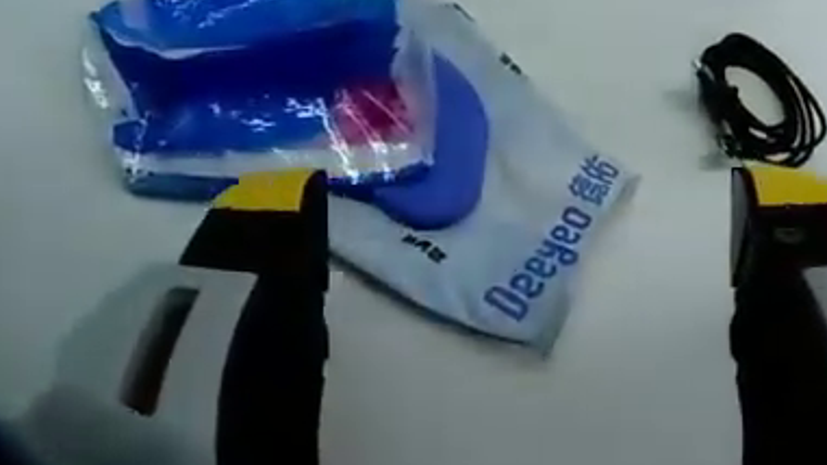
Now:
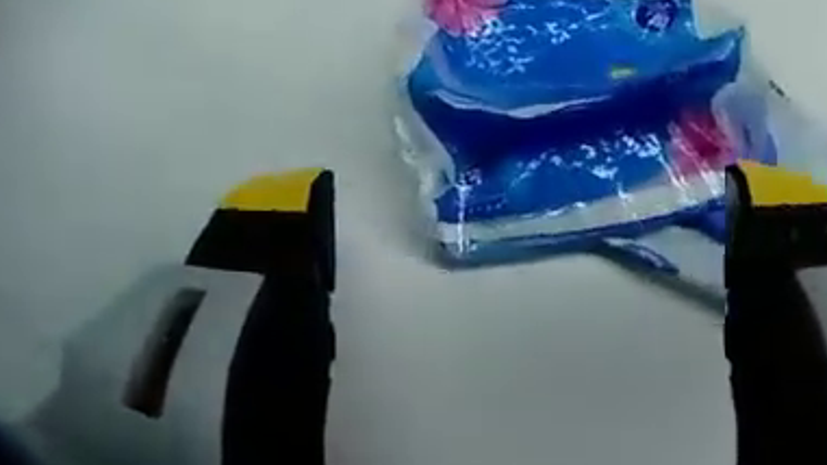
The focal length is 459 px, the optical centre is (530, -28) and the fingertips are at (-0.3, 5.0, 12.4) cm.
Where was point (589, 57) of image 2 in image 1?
[272, 15]
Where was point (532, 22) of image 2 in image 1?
out of view
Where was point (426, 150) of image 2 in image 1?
[110, 84]
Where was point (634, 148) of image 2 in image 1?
[294, 108]
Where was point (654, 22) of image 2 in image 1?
out of view
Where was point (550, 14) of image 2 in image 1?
out of view
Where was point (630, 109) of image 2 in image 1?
[286, 66]
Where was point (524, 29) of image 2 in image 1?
out of view
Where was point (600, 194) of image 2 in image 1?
[253, 146]
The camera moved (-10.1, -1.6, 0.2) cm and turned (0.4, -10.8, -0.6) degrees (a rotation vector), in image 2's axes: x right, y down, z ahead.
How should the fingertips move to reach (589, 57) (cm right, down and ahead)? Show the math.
Match in image 1: (272, 15)
Lens distortion: too large to triangulate
Estimated depth ≈ 17.1 cm
Right of the camera = (x - centre x) · depth / focal length = (589 - 530) · 17.1 / 459 = 2.2 cm
Down from the camera = (y - centre y) · depth / focal length = (57 - (-28)) · 17.1 / 459 = 3.2 cm
From the fingertips = (right, down, depth) - fingertips = (2.2, 3.2, 17.1) - (-0.3, 5.0, 12.4) = (2.5, -1.8, 4.7) cm
Is that point where the fingertips would close? no
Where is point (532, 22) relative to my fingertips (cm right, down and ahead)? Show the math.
Match in image 1: out of view, so can't triangulate
Estimated depth ≈ 18.6 cm
Right of the camera = (x - centre x) · depth / focal length = (532 - 530) · 18.6 / 459 = 0.1 cm
Down from the camera = (y - centre y) · depth / focal length = (22 - (-28)) · 18.6 / 459 = 2.0 cm
From the fingertips = (right, down, depth) - fingertips = (0.1, 2.0, 18.6) - (-0.3, 5.0, 12.4) = (0.4, -3.0, 6.2) cm
Is that point where the fingertips would close? no
